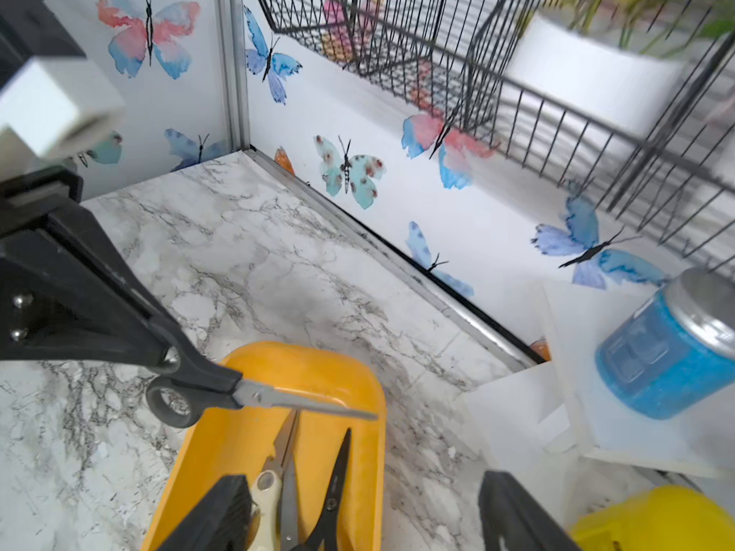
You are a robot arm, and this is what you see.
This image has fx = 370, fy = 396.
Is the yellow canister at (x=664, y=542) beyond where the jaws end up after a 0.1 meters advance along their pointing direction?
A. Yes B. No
B
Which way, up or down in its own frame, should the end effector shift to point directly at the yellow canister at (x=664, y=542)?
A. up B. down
B
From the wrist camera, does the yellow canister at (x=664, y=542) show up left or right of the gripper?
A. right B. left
A
